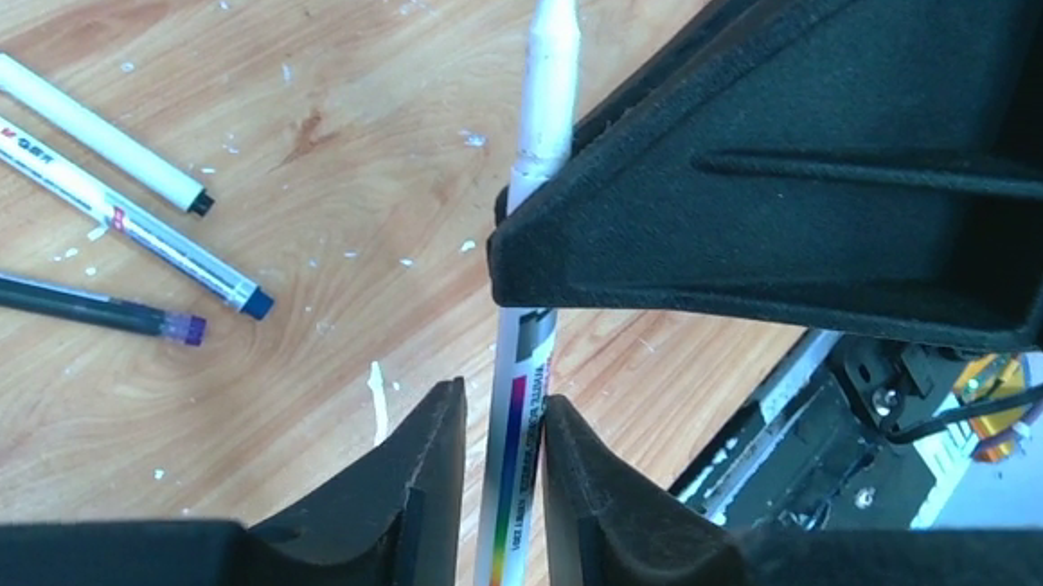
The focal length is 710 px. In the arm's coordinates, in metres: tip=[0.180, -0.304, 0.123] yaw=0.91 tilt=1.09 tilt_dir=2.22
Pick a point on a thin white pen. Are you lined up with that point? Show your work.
Thin white pen: at (44, 164)
Where the gripper would land if it went straight down: (362, 409)
Error right in the image ≈ -0.103 m
Error up in the image ≈ 0.067 m
Image right, in the arm's axes = (cos(yaw), sin(yaw)) = (cos(0.91), sin(0.91)) = (0.614, 0.790)
Image up, in the arm's axes = (-sin(yaw), cos(yaw)) = (-0.790, 0.614)
Move = error right · image right + error up · image up = -0.103 · (0.614, 0.790) + 0.067 · (-0.790, 0.614) = (-0.116, -0.040) m
Target = tip + move = (0.180, -0.304) + (-0.116, -0.040) = (0.064, -0.344) m
Length of the move = √((-0.116)² + (-0.040)²) = 0.123 m
Lined up (within 0.02 m)? 0.123 ≥ 0.02, so no
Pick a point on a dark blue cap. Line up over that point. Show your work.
Dark blue cap: at (259, 306)
Where the gripper would land if it went straight down: (362, 409)
Error right in the image ≈ -0.039 m
Error up in the image ≈ 0.032 m
Image right, in the arm's axes = (cos(yaw), sin(yaw)) = (cos(0.91), sin(0.91)) = (0.614, 0.790)
Image up, in the arm's axes = (-sin(yaw), cos(yaw)) = (-0.790, 0.614)
Move = error right · image right + error up · image up = -0.039 · (0.614, 0.790) + 0.032 · (-0.790, 0.614) = (-0.049, -0.011) m
Target = tip + move = (0.180, -0.304) + (-0.049, -0.011) = (0.131, -0.315) m
Length of the move = √((-0.049)² + (-0.011)²) = 0.050 m
Lined up to begin with (within 0.02 m)? 0.050 ≥ 0.02, so no
